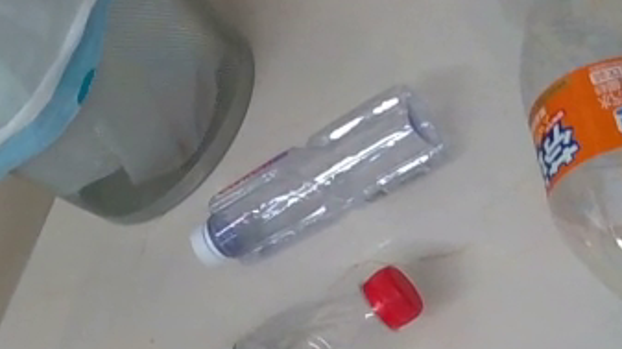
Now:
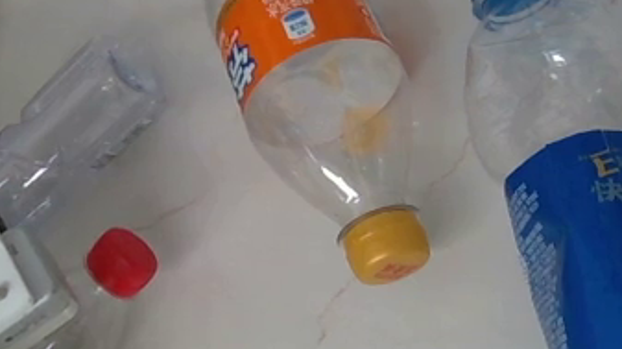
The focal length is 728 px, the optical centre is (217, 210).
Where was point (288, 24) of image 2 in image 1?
[620, 118]
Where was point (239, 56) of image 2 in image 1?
[559, 136]
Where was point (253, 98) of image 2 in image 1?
[568, 177]
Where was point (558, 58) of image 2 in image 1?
out of view
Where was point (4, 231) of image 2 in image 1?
moved
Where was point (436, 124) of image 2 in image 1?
out of view
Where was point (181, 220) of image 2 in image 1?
[444, 266]
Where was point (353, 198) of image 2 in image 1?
out of view
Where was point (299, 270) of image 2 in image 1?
[564, 339]
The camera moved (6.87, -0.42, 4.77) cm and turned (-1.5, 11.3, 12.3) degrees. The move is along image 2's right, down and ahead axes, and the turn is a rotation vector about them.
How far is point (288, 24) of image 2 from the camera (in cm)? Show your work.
Same point in image 1: (620, 118)
Lens distortion: small
With the camera's turn undone = (620, 118) rotated by (1.5, -11.3, -12.3) degrees = (424, 44)
Shift in x = 424 - 288 = 136 px
Pixels from centre = 424 - 217 = 207 px
Depth = (focal length × move right - pixels from centre × move ahead) / shift = (728 × 6.87 - 207 × 4.77) / 136 = (5001.36 - 987.39) / 136 = 4013.97 / 136 = 29.5 cm
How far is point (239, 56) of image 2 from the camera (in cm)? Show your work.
Same point in image 1: (559, 136)
Lens distortion: small
With the camera's turn undone = (559, 136) rotated by (1.5, -11.3, -12.3) degrees = (375, 70)
Shift in x = 375 - 239 = 136 px
Pixels from centre = 375 - 217 = 158 px
Depth = (focal length × move right - pixels from centre × move ahead) / shift = (728 × 6.87 - 158 × 4.77) / 136 = (5001.36 - 753.66) / 136 = 4247.7 / 136 = 31.2 cm
